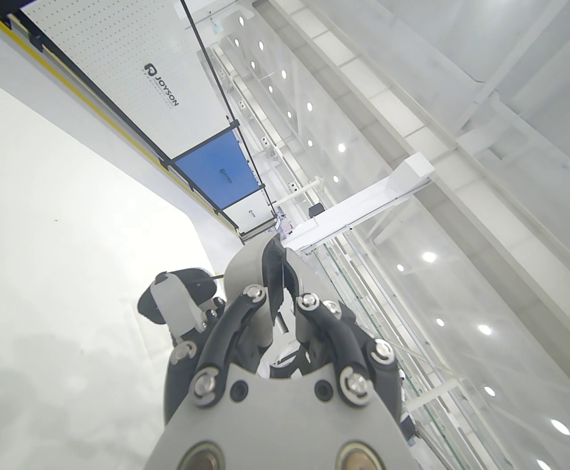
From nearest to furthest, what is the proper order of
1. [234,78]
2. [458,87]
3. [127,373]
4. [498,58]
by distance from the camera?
[127,373], [498,58], [458,87], [234,78]

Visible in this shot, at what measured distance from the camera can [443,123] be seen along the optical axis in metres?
2.594

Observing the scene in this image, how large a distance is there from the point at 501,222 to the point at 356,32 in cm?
339.5

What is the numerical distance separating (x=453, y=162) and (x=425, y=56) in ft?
4.363

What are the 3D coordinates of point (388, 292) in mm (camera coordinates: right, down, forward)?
(2631, 1057, 4875)

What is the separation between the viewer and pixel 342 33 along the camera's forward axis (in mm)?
3183

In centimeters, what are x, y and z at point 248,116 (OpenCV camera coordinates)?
(-80.6, -347.3, 530.7)

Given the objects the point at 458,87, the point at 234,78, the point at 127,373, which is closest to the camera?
the point at 127,373

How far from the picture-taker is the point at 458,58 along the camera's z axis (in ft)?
6.921

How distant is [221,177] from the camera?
296.4 cm

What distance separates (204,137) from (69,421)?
265.0cm

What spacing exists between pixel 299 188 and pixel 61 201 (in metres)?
5.115

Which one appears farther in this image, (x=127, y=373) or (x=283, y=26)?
(x=283, y=26)

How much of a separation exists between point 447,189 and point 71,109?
381.7cm

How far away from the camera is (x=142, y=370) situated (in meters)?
0.280

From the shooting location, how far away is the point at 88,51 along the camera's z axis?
139.4 cm

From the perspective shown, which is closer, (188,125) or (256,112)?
(188,125)

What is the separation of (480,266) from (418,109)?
91.91 inches

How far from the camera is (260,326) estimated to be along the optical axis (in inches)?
3.77

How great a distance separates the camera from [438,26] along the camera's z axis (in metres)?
2.103

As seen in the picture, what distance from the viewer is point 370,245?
16.145 feet

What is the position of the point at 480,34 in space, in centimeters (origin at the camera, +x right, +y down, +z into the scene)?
(200.6, -213.6, 183.6)

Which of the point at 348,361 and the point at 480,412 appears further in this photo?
the point at 480,412
